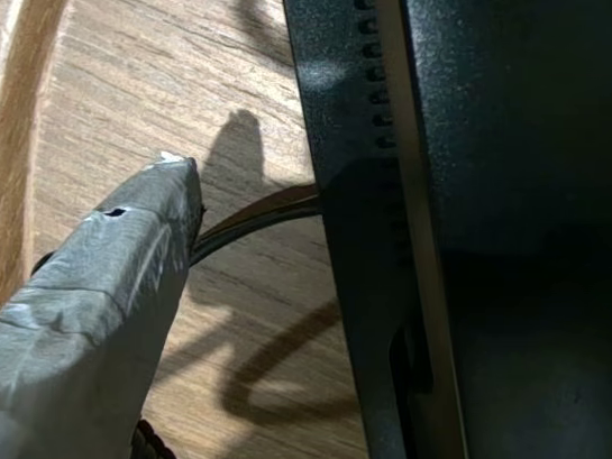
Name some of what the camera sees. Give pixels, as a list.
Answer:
- black phone handset (532,149)

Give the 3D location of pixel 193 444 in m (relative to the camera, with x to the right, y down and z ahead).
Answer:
(-0.032, 0.063, 0.223)

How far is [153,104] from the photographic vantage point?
19.2 centimetres

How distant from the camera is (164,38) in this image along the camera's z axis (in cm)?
18.6

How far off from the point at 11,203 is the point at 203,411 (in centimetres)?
7.8

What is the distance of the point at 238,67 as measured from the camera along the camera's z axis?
18.5 cm

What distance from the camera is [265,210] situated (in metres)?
0.196

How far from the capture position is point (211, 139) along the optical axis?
193mm

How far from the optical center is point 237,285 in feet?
0.669

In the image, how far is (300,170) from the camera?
19.2 cm

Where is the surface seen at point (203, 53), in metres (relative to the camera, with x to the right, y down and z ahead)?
(-0.024, -0.044, 0.185)

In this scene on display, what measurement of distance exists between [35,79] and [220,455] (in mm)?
117

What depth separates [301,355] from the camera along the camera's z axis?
0.208 meters
